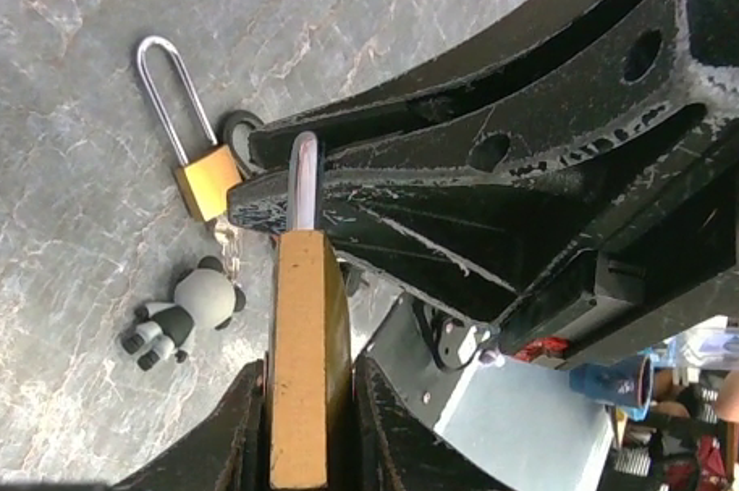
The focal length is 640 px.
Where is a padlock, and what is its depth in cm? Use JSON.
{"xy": [207, 178], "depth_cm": 28.3}
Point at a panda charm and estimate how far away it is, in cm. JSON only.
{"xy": [160, 333], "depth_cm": 26.8}
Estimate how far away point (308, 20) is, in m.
0.345
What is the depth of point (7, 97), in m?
0.221
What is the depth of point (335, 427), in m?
0.101
